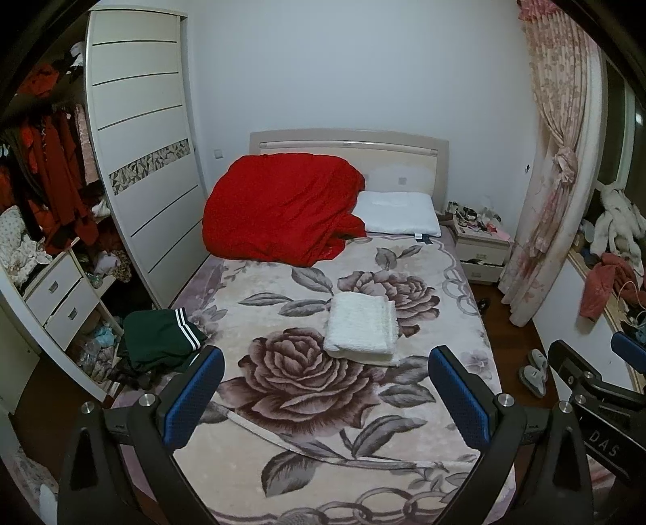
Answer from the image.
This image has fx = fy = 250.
(1) If you rescaled a life-size picture of the red garment at [281, 206] to the real size of the white fluffy garment at [362, 325], would it get bigger?
Solution: no
(2) Which of the white fluffy garment at [362, 325] or the red garment at [281, 206] would a compact lightbox less easily hold for photographing?
Solution: the red garment
